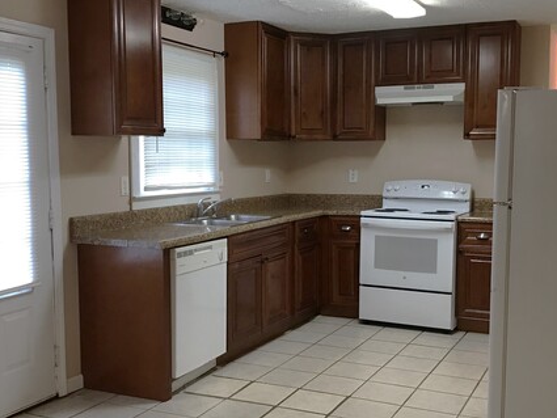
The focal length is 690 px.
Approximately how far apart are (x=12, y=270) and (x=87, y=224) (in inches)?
22.1

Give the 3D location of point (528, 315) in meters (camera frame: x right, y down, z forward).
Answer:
(1.13, 0.48, 3.06)

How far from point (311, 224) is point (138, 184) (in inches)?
65.1

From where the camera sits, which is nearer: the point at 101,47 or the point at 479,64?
the point at 101,47

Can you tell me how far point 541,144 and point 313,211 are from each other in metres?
2.79

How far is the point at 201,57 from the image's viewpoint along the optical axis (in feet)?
16.7

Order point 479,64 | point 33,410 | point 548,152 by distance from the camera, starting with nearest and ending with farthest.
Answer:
point 548,152 < point 33,410 < point 479,64

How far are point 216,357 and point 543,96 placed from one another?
8.08 ft

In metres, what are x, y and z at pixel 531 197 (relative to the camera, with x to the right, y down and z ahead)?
(1.13, -0.05, 3.03)

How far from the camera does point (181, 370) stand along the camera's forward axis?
3.86 metres

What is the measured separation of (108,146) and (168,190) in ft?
2.28

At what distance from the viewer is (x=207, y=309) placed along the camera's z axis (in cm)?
409

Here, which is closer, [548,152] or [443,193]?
[548,152]

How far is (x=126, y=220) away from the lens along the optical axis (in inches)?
170

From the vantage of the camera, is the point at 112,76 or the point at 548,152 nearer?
the point at 548,152

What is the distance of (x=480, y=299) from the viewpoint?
17.0 ft

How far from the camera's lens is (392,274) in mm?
5360

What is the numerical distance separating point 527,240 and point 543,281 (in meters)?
0.19

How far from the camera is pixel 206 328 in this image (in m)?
4.08

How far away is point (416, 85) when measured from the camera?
5463 millimetres

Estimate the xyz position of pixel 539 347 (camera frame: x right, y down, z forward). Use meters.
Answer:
(1.17, 0.62, 3.05)

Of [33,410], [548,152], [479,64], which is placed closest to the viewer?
[548,152]

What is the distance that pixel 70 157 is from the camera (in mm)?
3876
